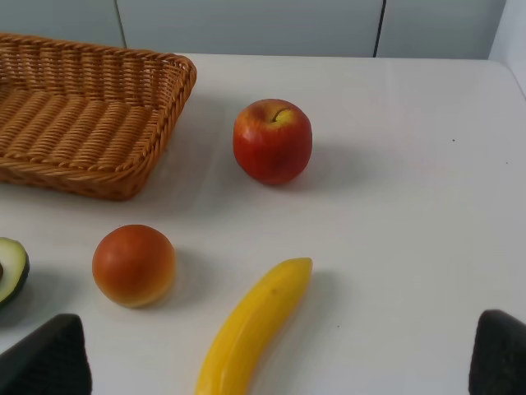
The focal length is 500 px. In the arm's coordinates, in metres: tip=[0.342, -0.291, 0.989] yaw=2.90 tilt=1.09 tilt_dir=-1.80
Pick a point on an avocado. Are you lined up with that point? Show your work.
Avocado: pixel (9, 270)
Where the gripper would land, going straight down: below the image
Gap right in the image ≈ -0.203 m
Gap up in the image ≈ 0.164 m
Image right, in the arm's axes = (cos(yaw), sin(yaw)) = (cos(2.90), sin(2.90)) = (-0.971, 0.239)
Image up, in the arm's axes = (-sin(yaw), cos(yaw)) = (-0.239, -0.971)
Move = gap right × image right + gap up × image up = -0.203 × (-0.971, 0.239) + 0.164 × (-0.239, -0.971) = (0.158, -0.208) m
New position = tip + move = (0.342, -0.291) + (0.158, -0.208) = (0.500, -0.499) m
Length of the move = √(0.158² + (-0.208)²) = 0.261 m
Lined up (within 0.02 m)? 0.261 ≥ 0.02, so no
